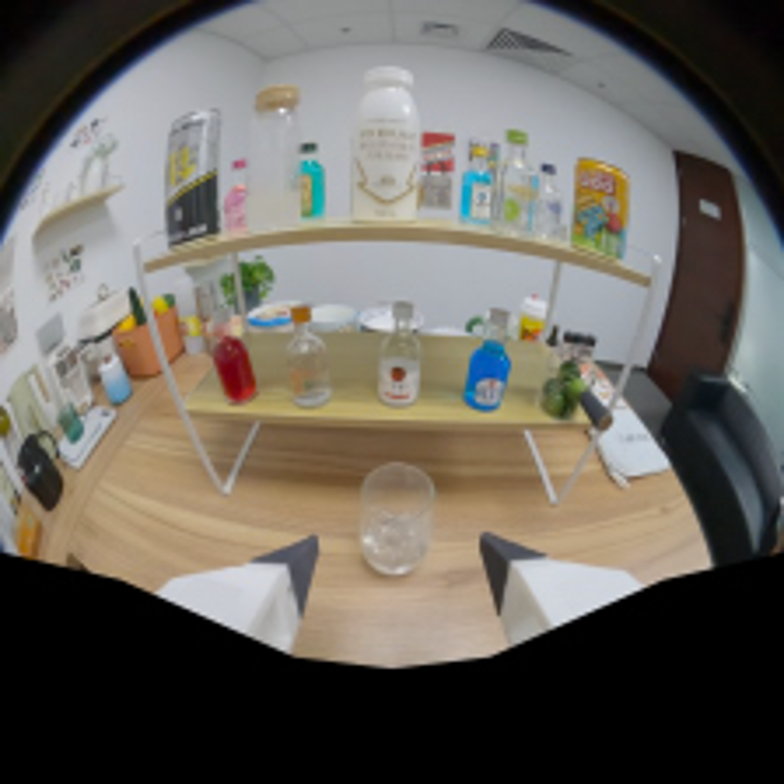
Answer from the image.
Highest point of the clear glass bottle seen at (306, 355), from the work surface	25.0 cm.
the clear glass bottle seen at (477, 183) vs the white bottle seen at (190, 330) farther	The white bottle.
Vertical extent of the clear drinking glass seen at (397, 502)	13.4 cm.
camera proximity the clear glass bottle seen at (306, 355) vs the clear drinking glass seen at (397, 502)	The clear glass bottle.
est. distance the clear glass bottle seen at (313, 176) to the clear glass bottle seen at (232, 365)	21.9 cm.
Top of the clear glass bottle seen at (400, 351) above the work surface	25.0 cm.
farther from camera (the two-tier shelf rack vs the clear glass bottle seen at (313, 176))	The two-tier shelf rack.
